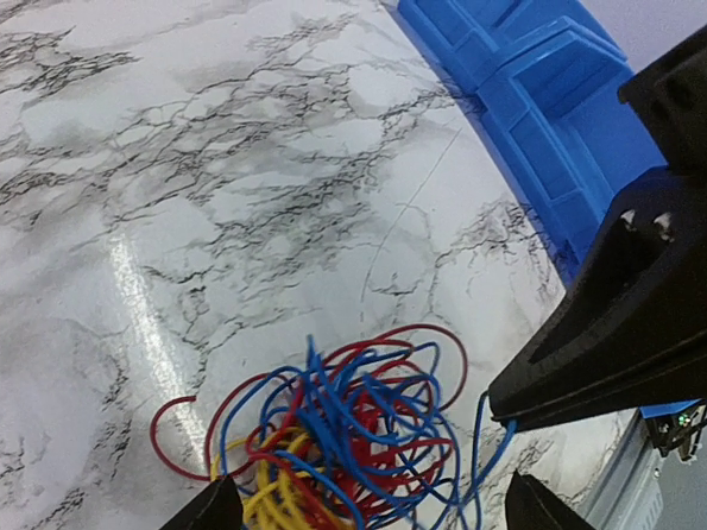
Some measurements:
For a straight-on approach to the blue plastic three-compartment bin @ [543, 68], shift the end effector fourteen centimetres to the right and fourteen centimetres up.
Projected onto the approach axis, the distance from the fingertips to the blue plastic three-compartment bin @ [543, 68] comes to twenty-six centimetres.
